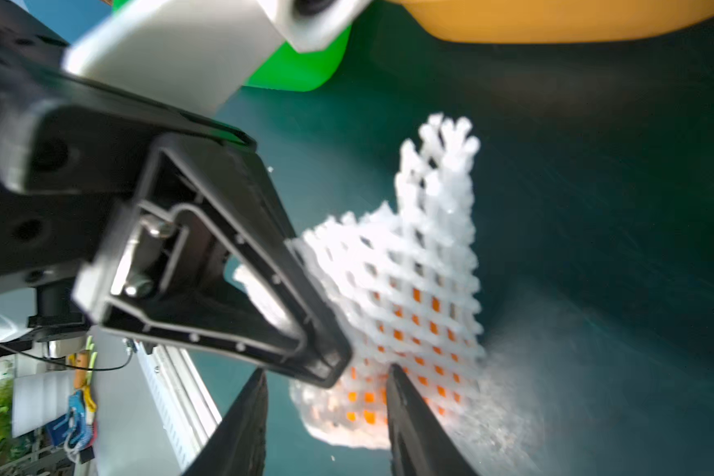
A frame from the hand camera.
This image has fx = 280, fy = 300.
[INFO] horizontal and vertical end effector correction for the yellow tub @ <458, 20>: Right: 7 cm / up: 11 cm
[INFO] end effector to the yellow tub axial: 11 cm
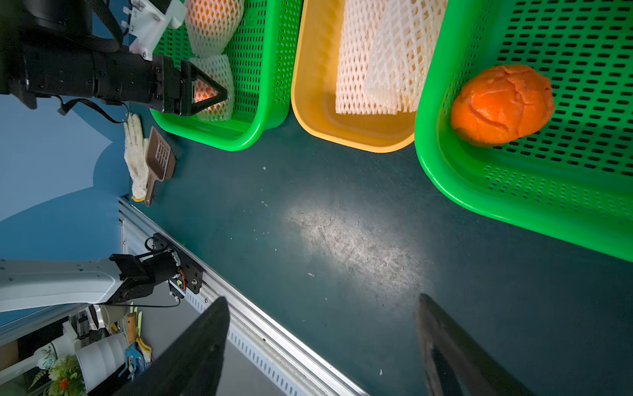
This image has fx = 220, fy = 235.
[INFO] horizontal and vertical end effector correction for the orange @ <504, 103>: Right: 15 cm / up: 6 cm
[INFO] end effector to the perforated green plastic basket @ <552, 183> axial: 12 cm
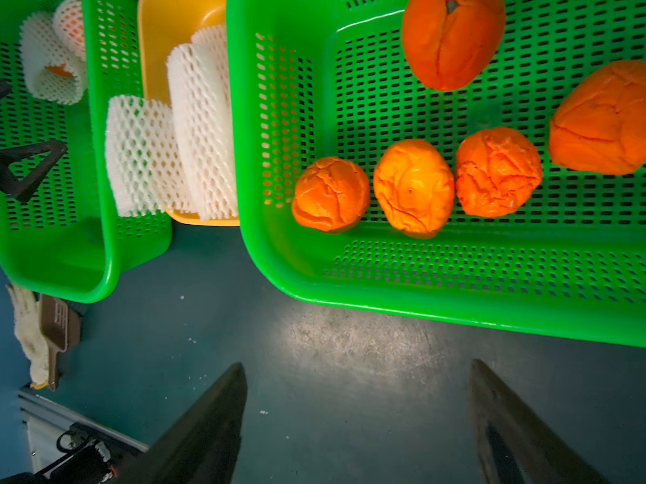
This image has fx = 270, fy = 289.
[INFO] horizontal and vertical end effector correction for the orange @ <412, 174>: Right: 5 cm / up: 3 cm
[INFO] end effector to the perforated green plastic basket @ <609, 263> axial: 10 cm
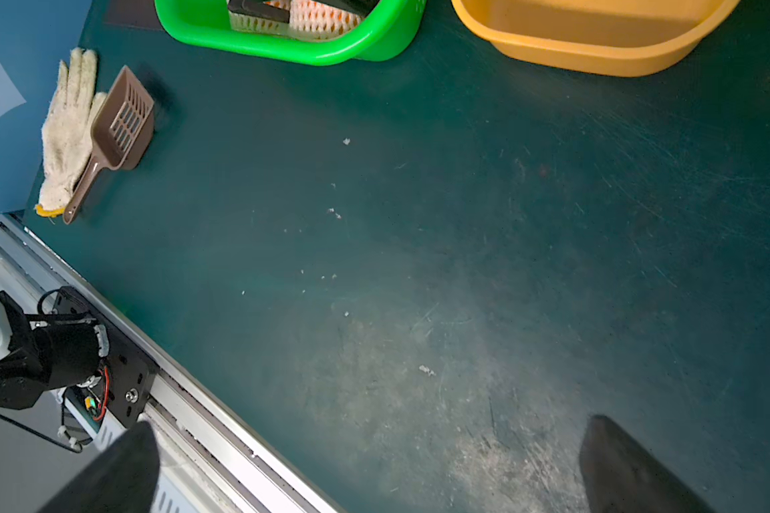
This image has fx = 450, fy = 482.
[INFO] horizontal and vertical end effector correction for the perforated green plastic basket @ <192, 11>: Left: 16 cm / up: 5 cm
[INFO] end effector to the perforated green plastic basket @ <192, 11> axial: 38 cm
